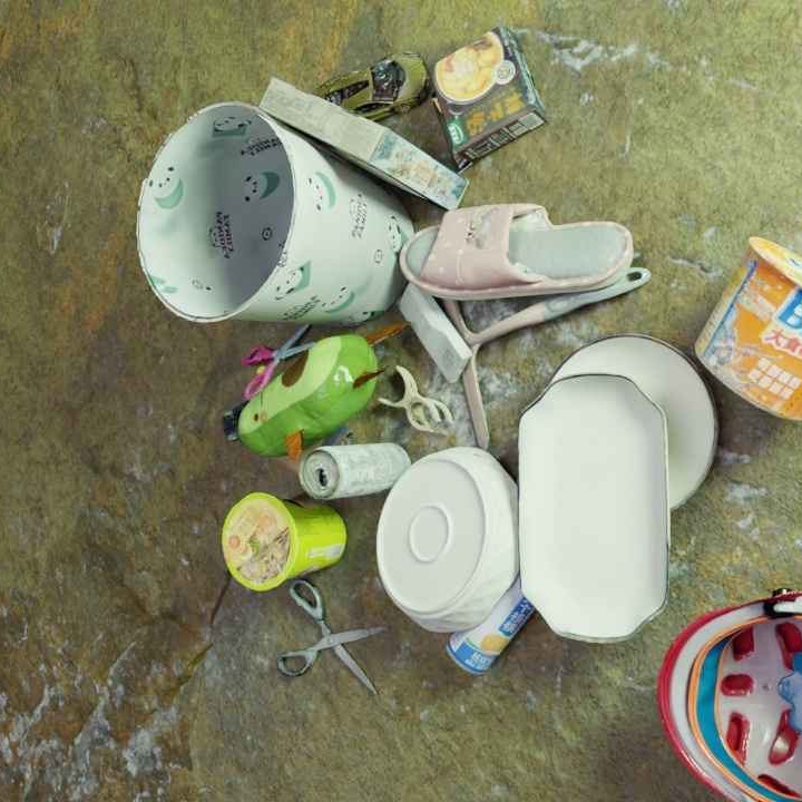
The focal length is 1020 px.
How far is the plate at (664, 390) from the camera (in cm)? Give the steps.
Opposite edges: (573, 351), (701, 483)
Real size across the line of sight: about 18.7 cm
Apparent size = sqrt((701 - 573)^2 + (483 - 351)^2) = 184 px
Distance = focal length * real size / apparent size = 1020 * 18.7 / 184 = 103.7 cm
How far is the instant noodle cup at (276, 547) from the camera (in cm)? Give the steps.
Opposite edges: (221, 541), (346, 541)
Real size across the line of sight: about 15.0 cm
Apparent size = 346 - 221 = 125 px
Distance = focal length * real size / apparent size = 1020 * 15.0 / 125 = 122.4 cm
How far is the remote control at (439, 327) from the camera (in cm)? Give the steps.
Opposite edges: (404, 290), (463, 370)
Real size across the line of sight: about 11.5 cm
Apparent size = sqrt((463 - 404)^2 + (370 - 290)^2) = 99 px
Distance = focal length * real size / apparent size = 1020 * 11.5 / 99 = 118.5 cm
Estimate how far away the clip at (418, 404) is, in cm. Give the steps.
Opposite edges: (395, 372), (451, 413)
Real size across the line of sight: about 8.1 cm
Apparent size = sqrt((451 - 395)^2 + (413 - 372)^2) = 69 px
Distance = focal length * real size / apparent size = 1020 * 8.1 / 69 = 119.7 cm
